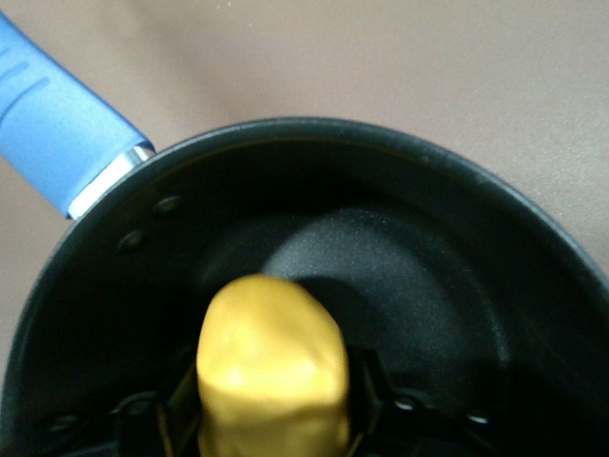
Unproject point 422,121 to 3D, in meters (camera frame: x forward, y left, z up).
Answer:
(0.165, -0.053, 0.047)

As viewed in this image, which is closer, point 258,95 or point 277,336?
point 277,336

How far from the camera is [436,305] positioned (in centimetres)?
15.9

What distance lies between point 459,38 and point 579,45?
47 millimetres

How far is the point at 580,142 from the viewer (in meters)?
0.151

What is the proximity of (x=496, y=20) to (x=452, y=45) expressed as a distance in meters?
0.020

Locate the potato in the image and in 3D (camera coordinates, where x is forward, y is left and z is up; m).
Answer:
(271, 368), at (0.119, 0.011, -0.045)

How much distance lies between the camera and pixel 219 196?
5.01 inches

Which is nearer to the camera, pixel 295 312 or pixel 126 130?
pixel 126 130

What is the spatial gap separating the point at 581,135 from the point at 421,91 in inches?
2.64

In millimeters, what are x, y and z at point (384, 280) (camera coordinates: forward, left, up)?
(164, -35, -23)

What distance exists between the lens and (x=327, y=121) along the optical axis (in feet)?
0.280

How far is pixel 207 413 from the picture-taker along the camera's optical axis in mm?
122

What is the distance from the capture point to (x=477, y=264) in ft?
0.485

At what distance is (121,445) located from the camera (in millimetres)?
92

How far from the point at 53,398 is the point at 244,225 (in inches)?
3.51

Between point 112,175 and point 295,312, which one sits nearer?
point 112,175

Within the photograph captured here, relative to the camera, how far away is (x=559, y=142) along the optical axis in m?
0.153
